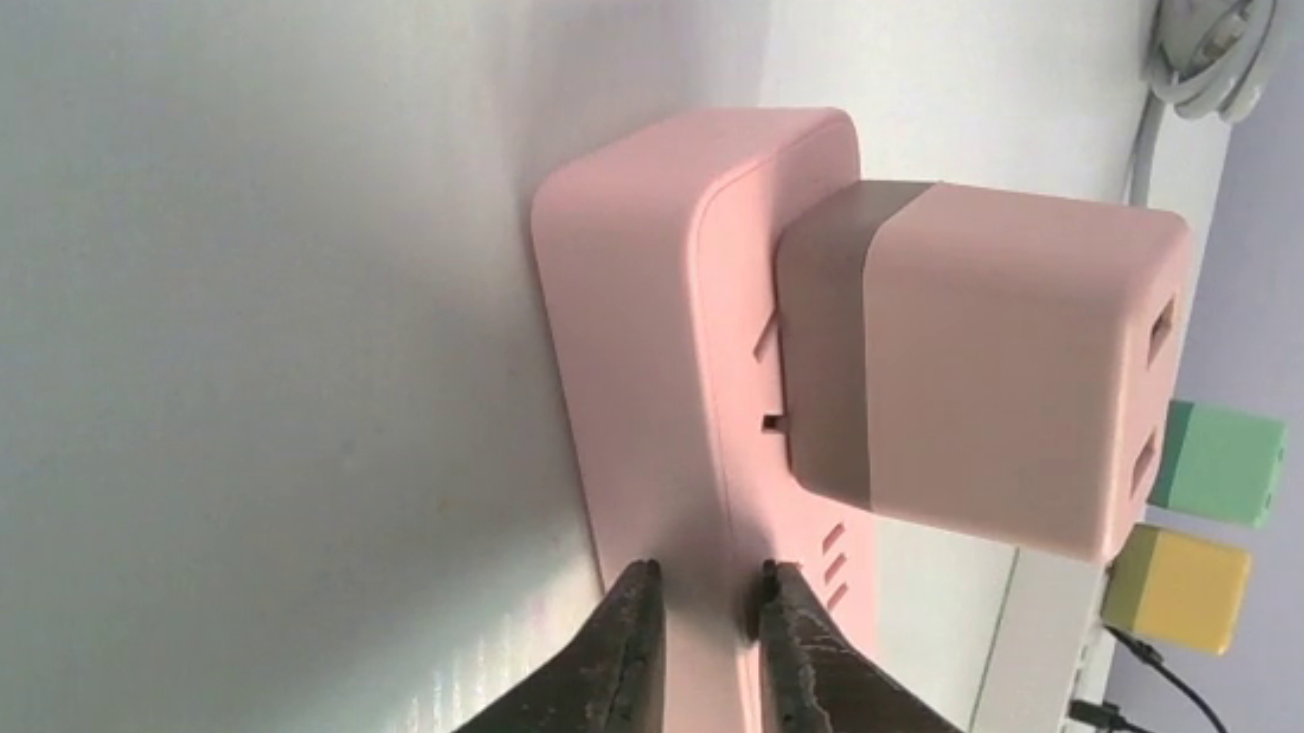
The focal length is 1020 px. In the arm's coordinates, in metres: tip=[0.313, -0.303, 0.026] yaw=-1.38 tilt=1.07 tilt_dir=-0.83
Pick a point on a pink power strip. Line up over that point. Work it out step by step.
Pink power strip: at (662, 214)
Going straight down, the gripper lands at: (603, 549)
Error right in the picture ≈ -0.013 m, ignoring height (the point only appears right of the landing spot because of the viewpoint)
Error up in the picture ≈ 0.054 m
Picture right, in the arm's axes = (cos(yaw), sin(yaw)) = (cos(-1.38), sin(-1.38)) = (0.190, -0.982)
Picture up, in the arm's axes = (-sin(yaw), cos(yaw)) = (0.982, 0.190)
Move = error right * picture right + error up * picture up = -0.013 * (0.190, -0.982) + 0.054 * (0.982, 0.190) = (0.051, 0.023) m
Target = tip + move = (0.313, -0.303) + (0.051, 0.023) = (0.364, -0.280) m
Distance to move = sqrt(0.051^2 + 0.023^2) = 0.056 m
Already lined up (within 0.02 m)? 0.056 >= 0.02, so no
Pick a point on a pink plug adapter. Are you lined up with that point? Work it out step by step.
Pink plug adapter: at (978, 302)
Going straight down, the gripper lands at: (603, 549)
Error right in the picture ≈ 0.004 m
Error up in the picture ≈ 0.045 m
Picture right, in the arm's axes = (cos(yaw), sin(yaw)) = (cos(-1.38), sin(-1.38)) = (0.190, -0.982)
Picture up, in the arm's axes = (-sin(yaw), cos(yaw)) = (0.982, 0.190)
Move = error right * picture right + error up * picture up = 0.004 * (0.190, -0.982) + 0.045 * (0.982, 0.190) = (0.045, 0.005) m
Target = tip + move = (0.313, -0.303) + (0.045, 0.005) = (0.358, -0.298) m
Distance to move = sqrt(0.045^2 + 0.005^2) = 0.045 m
Lined up (within 0.02 m)? 0.045 >= 0.02, so no
